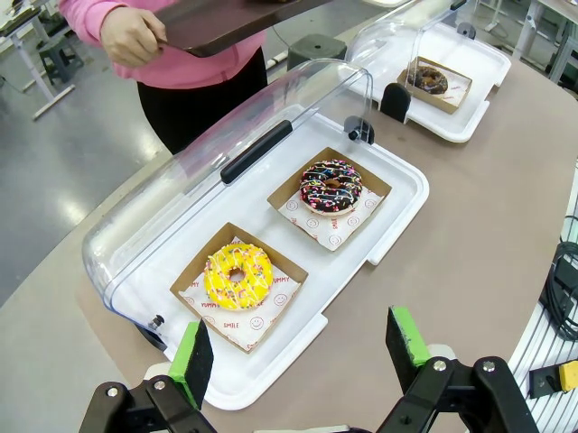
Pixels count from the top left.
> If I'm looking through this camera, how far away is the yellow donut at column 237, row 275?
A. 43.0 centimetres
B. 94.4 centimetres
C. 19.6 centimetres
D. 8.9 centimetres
A. 43.0 centimetres
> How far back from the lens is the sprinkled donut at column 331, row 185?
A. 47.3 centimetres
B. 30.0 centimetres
A. 47.3 centimetres
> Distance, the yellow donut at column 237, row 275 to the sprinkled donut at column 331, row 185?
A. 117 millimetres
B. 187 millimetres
B. 187 millimetres
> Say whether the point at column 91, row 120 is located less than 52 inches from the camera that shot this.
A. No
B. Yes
A. No
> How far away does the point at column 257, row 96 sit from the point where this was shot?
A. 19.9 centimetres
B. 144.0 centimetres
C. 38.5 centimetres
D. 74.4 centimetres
C. 38.5 centimetres
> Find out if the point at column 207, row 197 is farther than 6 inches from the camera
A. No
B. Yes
B. Yes
